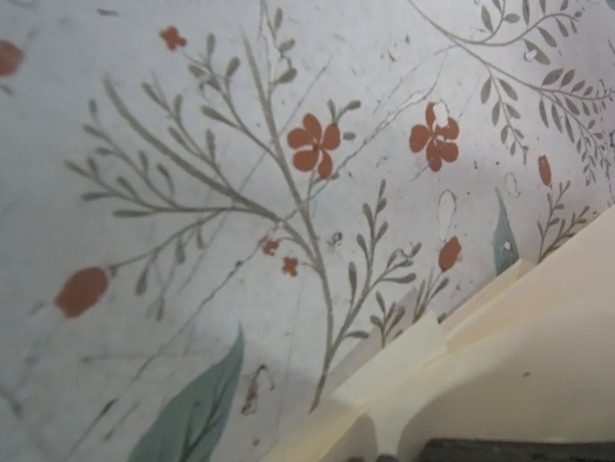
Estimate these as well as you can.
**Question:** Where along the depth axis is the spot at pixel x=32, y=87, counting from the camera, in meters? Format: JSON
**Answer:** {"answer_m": 0.073}

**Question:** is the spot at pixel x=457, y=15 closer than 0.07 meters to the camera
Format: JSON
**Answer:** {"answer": false}

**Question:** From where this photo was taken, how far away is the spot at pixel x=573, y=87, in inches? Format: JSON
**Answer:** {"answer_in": 5.3}

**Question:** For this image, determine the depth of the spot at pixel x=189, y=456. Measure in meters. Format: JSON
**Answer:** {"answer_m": 0.083}

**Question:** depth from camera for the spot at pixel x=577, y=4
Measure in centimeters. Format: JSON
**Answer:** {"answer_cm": 13.7}

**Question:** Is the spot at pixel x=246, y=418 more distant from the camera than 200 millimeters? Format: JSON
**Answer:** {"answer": false}

